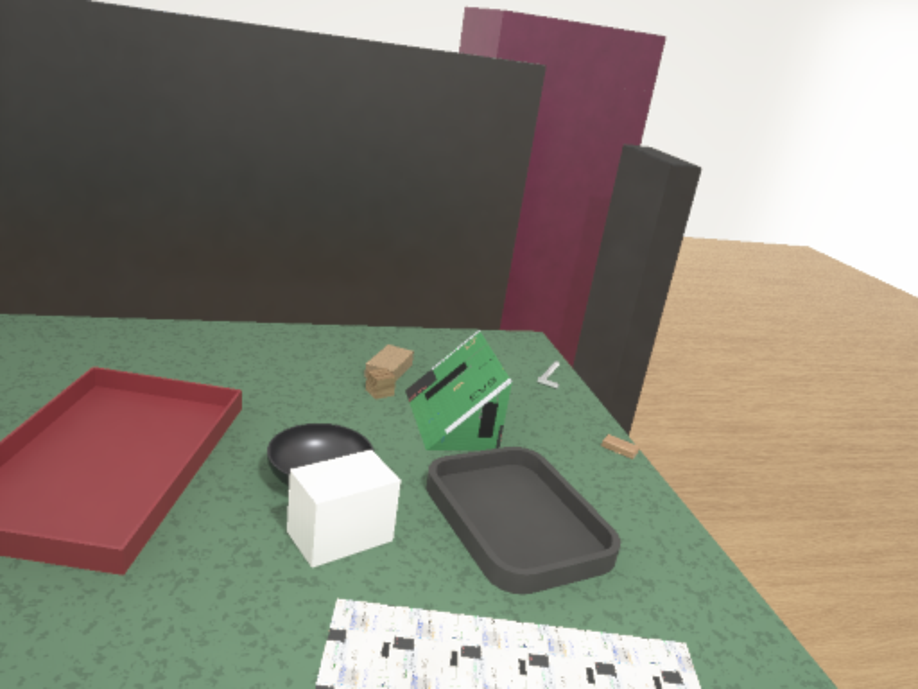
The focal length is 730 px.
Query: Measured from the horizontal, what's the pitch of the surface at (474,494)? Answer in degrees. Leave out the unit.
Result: 0
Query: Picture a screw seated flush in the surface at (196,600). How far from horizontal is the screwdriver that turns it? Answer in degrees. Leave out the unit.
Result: 90
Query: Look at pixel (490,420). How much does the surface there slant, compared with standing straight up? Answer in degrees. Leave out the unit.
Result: 0
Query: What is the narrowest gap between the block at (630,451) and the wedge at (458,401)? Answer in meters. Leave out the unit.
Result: 0.13
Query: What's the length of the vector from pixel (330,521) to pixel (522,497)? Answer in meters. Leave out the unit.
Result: 0.23
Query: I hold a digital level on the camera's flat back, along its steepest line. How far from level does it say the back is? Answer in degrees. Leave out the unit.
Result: 66
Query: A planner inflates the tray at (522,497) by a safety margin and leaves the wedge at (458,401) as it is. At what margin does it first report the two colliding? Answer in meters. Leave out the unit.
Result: 0.03
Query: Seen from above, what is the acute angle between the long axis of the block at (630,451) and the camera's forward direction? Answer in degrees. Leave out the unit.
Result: 62
